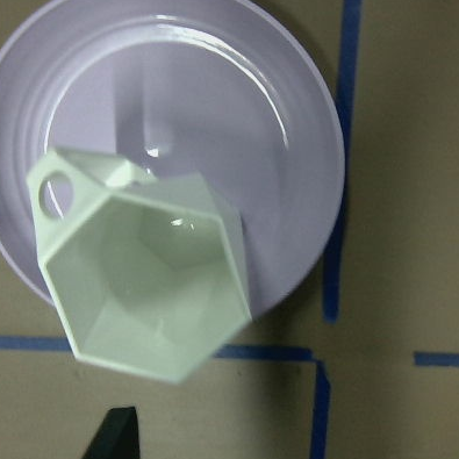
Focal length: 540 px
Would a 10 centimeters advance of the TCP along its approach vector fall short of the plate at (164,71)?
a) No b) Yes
b

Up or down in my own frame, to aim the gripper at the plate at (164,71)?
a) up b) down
a

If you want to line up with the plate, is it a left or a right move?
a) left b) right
a

